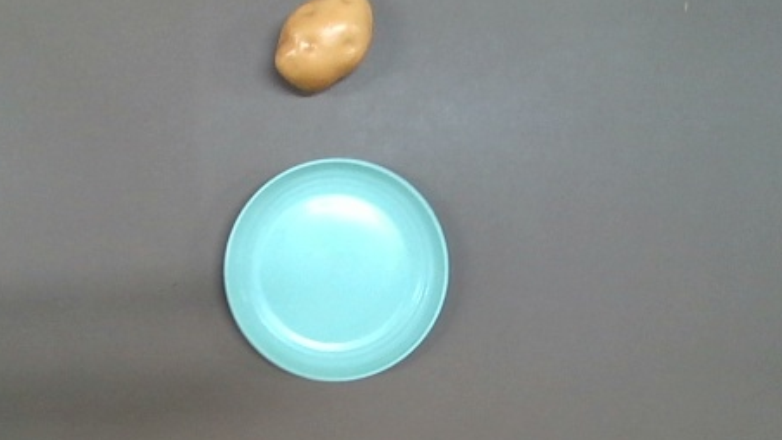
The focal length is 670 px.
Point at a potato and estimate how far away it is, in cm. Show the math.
Position in the image: (324, 38)
Edges: (279, 70), (371, 8)
Size in pixels = √((371 − 279)² + (70 − 8)²) = 111 px
True size ≈ 8.8 cm
Distance from the camera = focal length × true size / size in pixels = 670 × 8.8 / 111 = 53.1 cm
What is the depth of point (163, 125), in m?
0.588
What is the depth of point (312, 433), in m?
0.634
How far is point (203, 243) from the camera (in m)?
0.605
